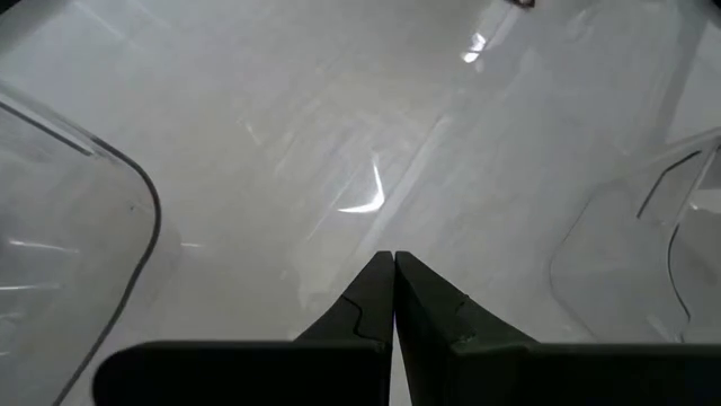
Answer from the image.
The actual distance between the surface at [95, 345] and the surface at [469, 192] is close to 285 millimetres.
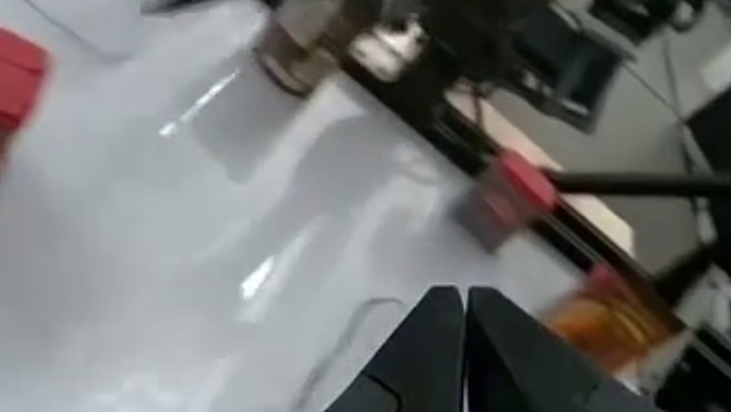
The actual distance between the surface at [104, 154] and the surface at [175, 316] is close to 127 millimetres.
